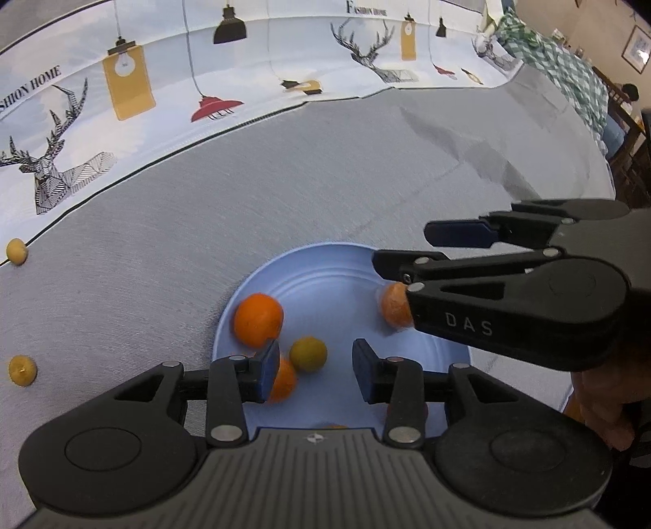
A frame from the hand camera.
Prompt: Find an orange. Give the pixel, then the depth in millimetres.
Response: (392, 305), 228 mm

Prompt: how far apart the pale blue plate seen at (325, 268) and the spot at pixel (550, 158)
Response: 663 mm

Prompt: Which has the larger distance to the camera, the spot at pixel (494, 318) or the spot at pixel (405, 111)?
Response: the spot at pixel (405, 111)

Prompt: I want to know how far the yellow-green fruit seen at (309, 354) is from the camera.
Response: 208 mm

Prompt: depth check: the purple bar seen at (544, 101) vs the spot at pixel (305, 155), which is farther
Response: I can't find the purple bar in this picture.

